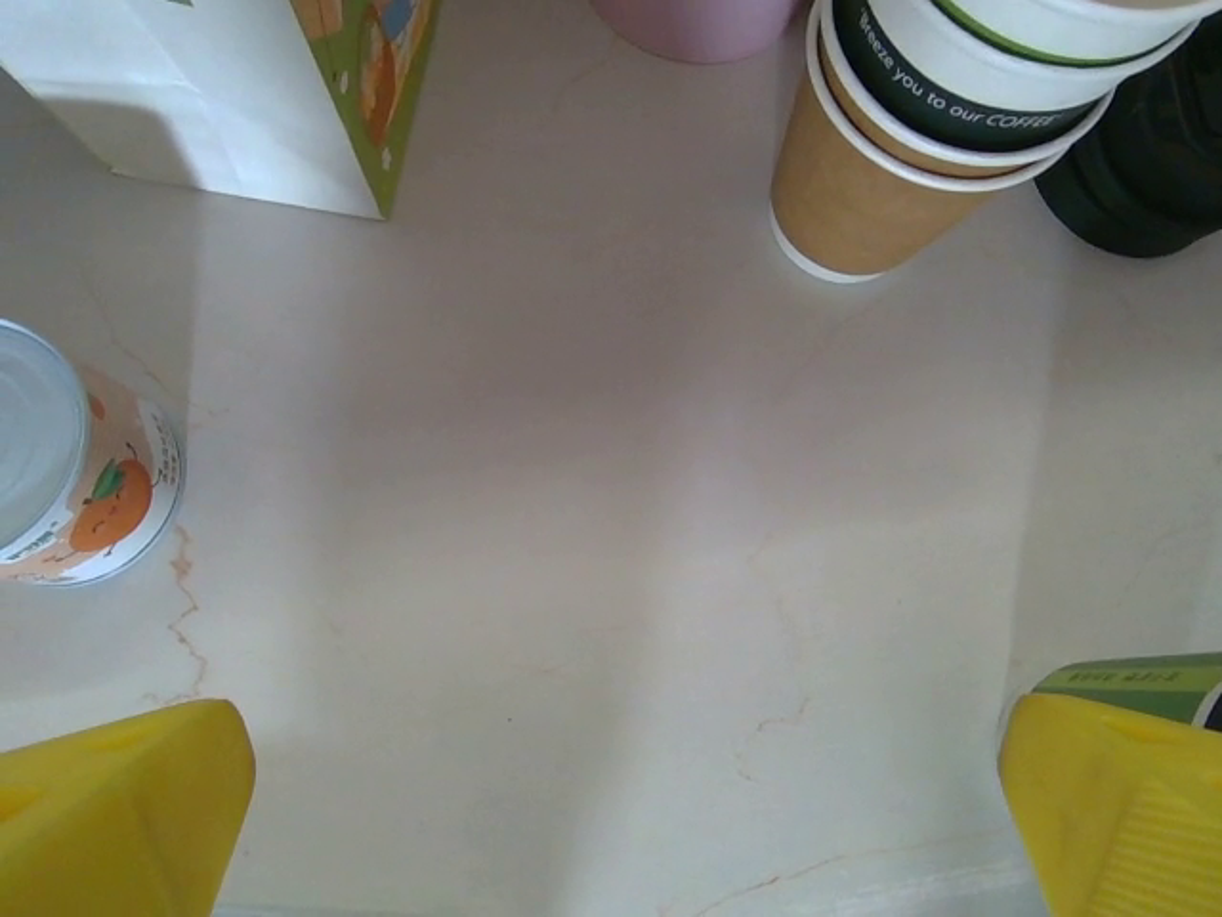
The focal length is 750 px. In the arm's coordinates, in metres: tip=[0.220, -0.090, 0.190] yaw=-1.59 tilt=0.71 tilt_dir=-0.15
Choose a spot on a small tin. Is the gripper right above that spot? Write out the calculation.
Small tin: pixel (77, 478)
Where the gripper would land: (571, 683)
Offset right in the picture: about -0.142 m
Offset up in the picture: about 0.059 m
Picture right, in the arm's axes = (cos(yaw), sin(yaw)) = (cos(-1.59), sin(-1.59)) = (-0.019, -1.000)
Picture up, in the arm's axes = (-sin(yaw), cos(yaw)) = (1.000, -0.019)
Move = offset right * picture right + offset up * picture up = -0.142 * (-0.019, -1.000) + 0.059 * (1.000, -0.019) = (0.062, 0.141) m
New position = tip + move = (0.220, -0.090) + (0.062, 0.141) = (0.282, 0.051) m
Length of the move = sqrt(0.062^2 + 0.141^2) = 0.154 m
Lined up (within 0.02 m)? 0.154 >= 0.02, so no
